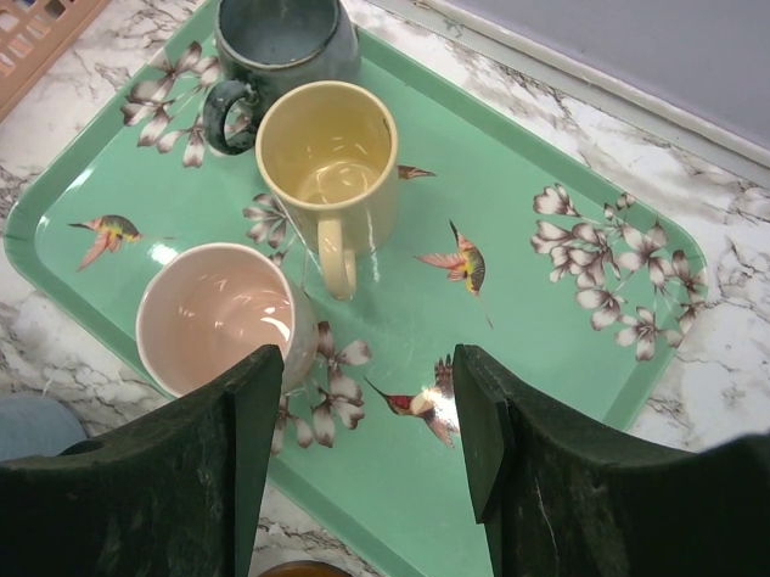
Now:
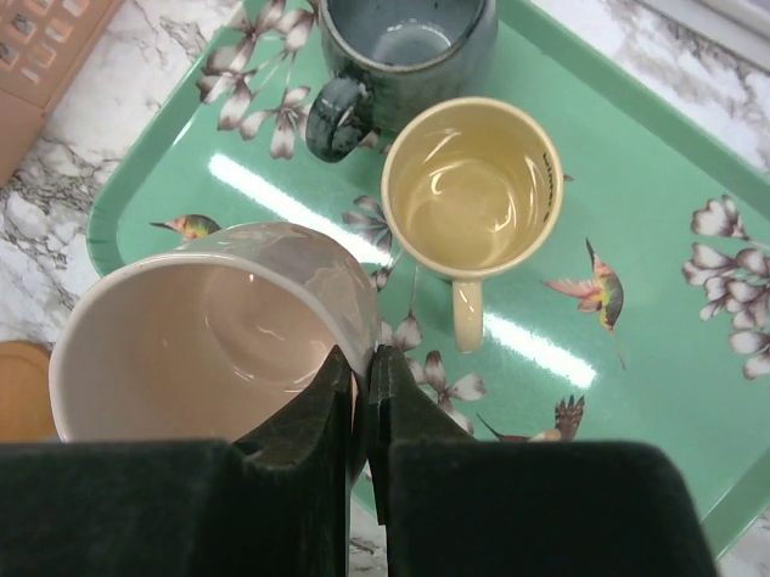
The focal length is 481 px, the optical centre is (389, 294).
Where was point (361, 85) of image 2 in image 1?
[248, 85]
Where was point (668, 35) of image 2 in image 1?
[501, 73]
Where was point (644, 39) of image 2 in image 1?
[483, 75]
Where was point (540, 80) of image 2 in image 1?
[405, 104]
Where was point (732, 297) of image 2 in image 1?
[574, 262]
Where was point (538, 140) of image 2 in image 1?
[378, 110]
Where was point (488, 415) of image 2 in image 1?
[374, 378]
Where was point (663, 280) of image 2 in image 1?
[516, 251]
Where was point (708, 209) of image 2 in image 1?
[545, 194]
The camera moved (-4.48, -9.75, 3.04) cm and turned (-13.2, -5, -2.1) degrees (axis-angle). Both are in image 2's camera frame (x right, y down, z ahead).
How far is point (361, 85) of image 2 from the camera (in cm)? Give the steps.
In image 1: (248, 85)
Lens distortion: small
Corrected for the turn = (248, 85) rotated by (13.2, 5, 2.1) degrees = (287, -63)
Disparity in y = -63 - 85 = -148 px
Pixels from centre = -63 - 294 = -357 px
Depth = (focal length * move down - pixels from centre * move ahead) / disparity = (481 * (-9.75) - (-357) * 3.04) / (-148) = (-4689.75 - (-1085.28)) / (-148) = -3604.47 / (-148) = 24.4 cm
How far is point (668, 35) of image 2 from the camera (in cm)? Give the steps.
In image 1: (501, 73)
Lens distortion: small
Corrected for the turn = (501, 73) rotated by (13.2, 5, 2.1) degrees = (579, -83)
Disparity in y = -83 - 35 = -118 px
Pixels from centre = -83 - 294 = -377 px
Depth = (focal length * move down - pixels from centre * move ahead) / disparity = (481 * (-9.75) - (-377) * 3.04) / (-118) = (-4689.75 - (-1146.08)) / (-118) = -3543.67 / (-118) = 30.0 cm
